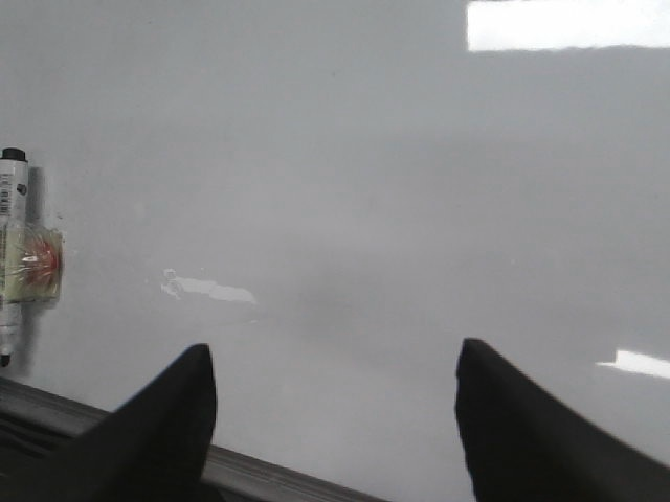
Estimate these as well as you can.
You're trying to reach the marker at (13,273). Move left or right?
left
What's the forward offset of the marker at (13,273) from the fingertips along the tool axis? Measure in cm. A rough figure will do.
About 19 centimeters along the axis.
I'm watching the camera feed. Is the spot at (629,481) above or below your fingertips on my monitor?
In the picture, the spot at (629,481) is below the fingertips.
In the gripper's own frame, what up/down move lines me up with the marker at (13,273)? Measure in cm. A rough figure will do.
It's 6 centimeters down.
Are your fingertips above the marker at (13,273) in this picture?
No.
